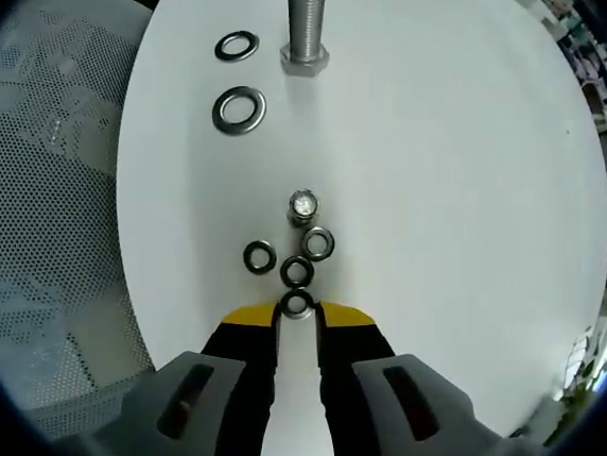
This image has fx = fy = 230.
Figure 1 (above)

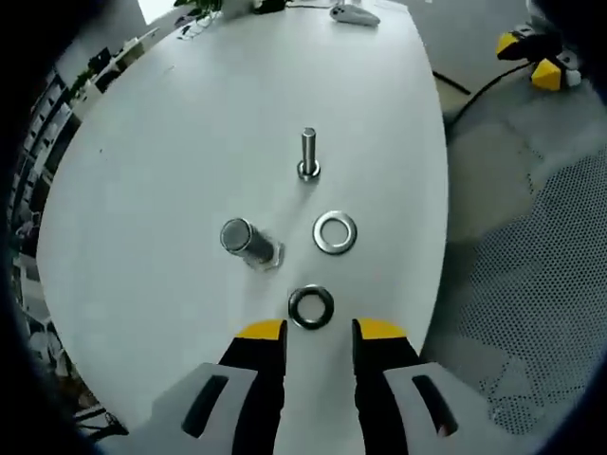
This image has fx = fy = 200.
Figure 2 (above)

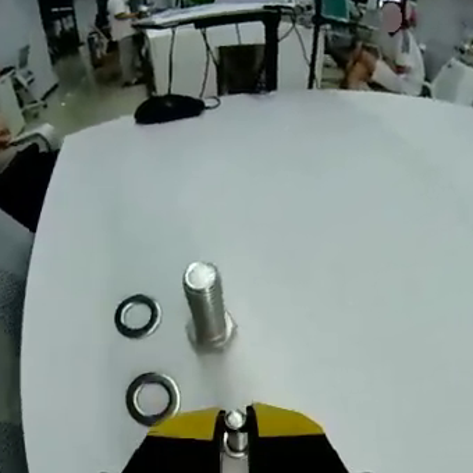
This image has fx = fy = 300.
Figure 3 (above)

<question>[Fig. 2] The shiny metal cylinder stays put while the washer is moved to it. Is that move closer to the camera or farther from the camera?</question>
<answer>closer</answer>
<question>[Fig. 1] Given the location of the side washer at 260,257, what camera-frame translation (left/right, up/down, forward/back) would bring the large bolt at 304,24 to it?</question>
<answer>left: 1.0 in / down: 5.2 in / forward: 1.3 in</answer>
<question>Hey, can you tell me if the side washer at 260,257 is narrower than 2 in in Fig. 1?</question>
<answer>yes</answer>
